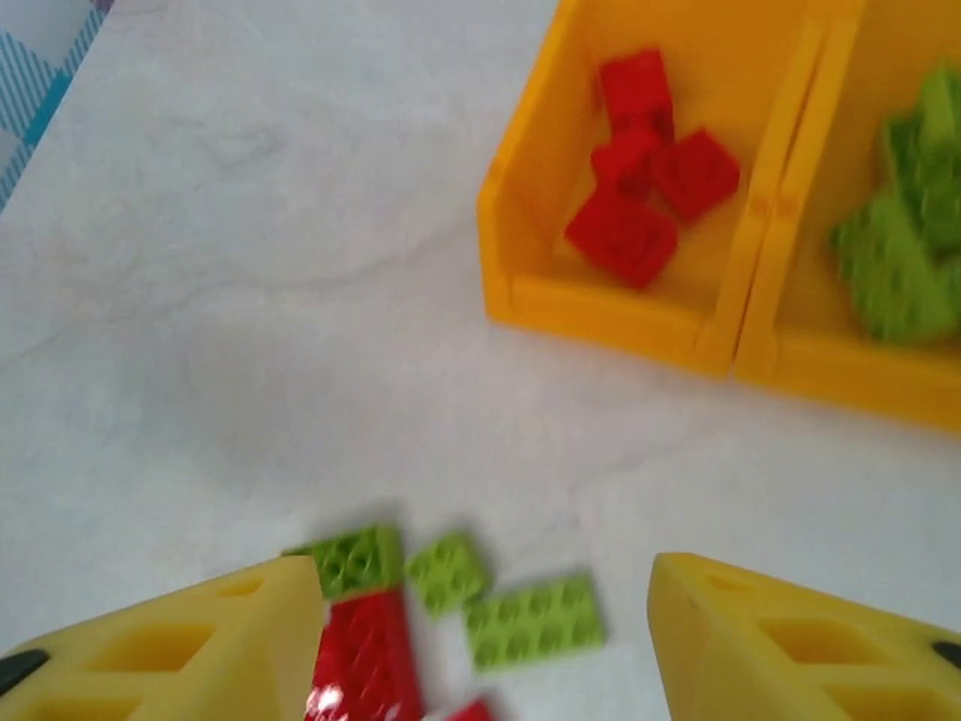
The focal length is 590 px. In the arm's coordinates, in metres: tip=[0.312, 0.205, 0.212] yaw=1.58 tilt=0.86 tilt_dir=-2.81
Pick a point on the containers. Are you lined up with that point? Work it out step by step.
Containers: at (629, 319)
Going straight down, the gripper lands at: (632, 576)
Gap right in the image ≈ 0.014 m
Gap up in the image ≈ 0.109 m
Image right, in the arm's axes = (cos(yaw), sin(yaw)) = (cos(1.58), sin(1.58)) = (-0.009, 1.000)
Image up, in the arm's axes = (-sin(yaw), cos(yaw)) = (-1.000, -0.009)
Move = gap right × image right + gap up × image up = 0.014 × (-0.009, 1.000) + 0.109 × (-1.000, -0.009) = (-0.109, 0.013) m
Target = tip + move = (0.312, 0.205) + (-0.109, 0.013) = (0.203, 0.218) m
Length of the move = √((-0.109)² + 0.013²) = 0.110 m
Lined up (within 0.02 m)? 0.110 ≥ 0.02, so no
